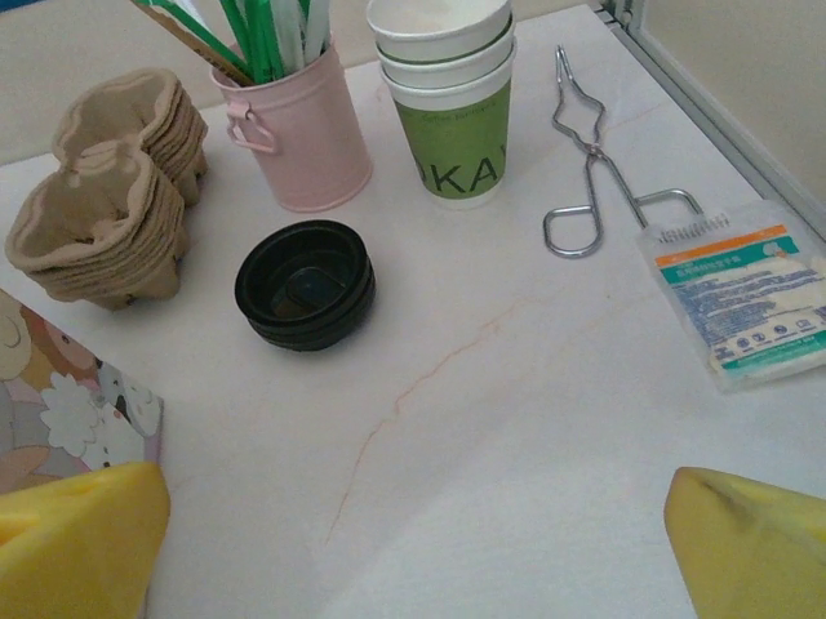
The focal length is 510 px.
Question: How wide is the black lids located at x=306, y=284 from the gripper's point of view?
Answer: ~3 in.

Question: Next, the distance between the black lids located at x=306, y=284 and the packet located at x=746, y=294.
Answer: ~11 in.

